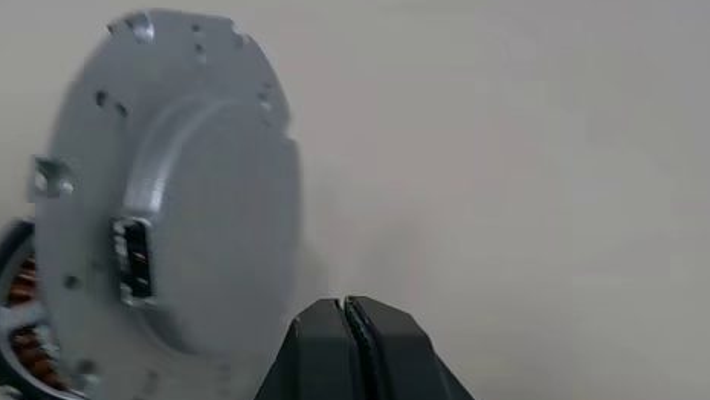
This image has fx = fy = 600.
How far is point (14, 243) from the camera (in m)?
0.194
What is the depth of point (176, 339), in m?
0.130
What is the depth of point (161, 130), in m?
0.124
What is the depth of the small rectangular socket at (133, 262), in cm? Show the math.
Physical size ≈ 1.6 cm
Opposite edges: (129, 219), (137, 300)
Apparent size = √((137 - 129)² + (300 - 219)²) = 81 px
Depth = focal length × physical size / apparent size = 600 × 1.6 / 81 = 11.9 cm
